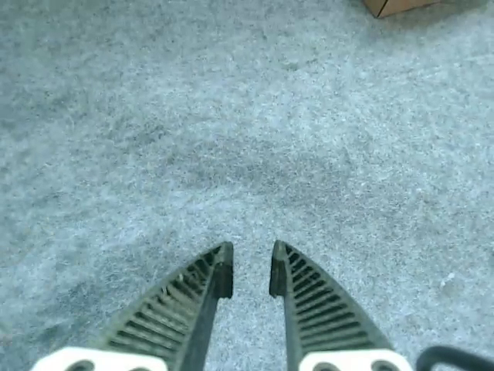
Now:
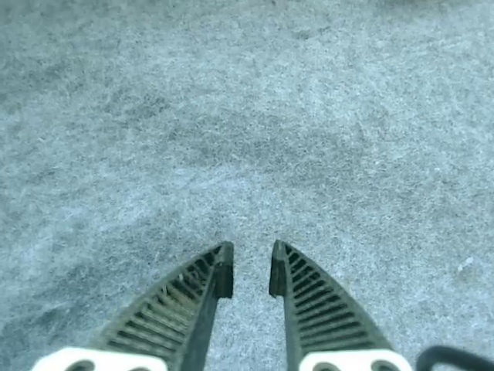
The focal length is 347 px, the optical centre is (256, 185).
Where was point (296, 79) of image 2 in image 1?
[286, 107]
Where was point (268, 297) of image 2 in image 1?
[261, 312]
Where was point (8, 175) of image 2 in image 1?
[15, 199]
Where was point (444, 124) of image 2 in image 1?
[425, 148]
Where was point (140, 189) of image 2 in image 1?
[140, 211]
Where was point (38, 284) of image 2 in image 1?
[41, 301]
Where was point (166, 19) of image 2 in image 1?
[165, 53]
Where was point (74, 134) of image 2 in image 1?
[78, 159]
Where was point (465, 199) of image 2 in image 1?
[445, 218]
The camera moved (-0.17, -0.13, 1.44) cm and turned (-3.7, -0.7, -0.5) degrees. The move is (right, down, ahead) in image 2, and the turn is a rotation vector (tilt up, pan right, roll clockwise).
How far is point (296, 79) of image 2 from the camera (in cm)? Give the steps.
Same point in image 1: (286, 107)
Lens distortion: small
With the camera's turn undone = (286, 107) rotated by (3.7, 0.7, 0.5) degrees = (292, 83)
Shift in x = 292 - 296 = -4 px, too small to triangulate
Estimated depth: about 24.8 cm
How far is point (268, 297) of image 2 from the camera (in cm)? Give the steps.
Same point in image 1: (261, 312)
Lens distortion: small
With the camera's turn undone = (261, 312) rotated by (3.7, 0.7, 0.5) degrees = (264, 287)
Shift in y = 287 - 297 = -10 px
Pixels from centre = 287 - 185 = 102 px
Depth = (focal length * move down - pixels from centre * move ahead) / shift = (347 * (-0.13) - 102 * 1.44) / (-10) = (-45.11 - 146.88) / (-10) = -191.99 / (-10) = 19.2 cm
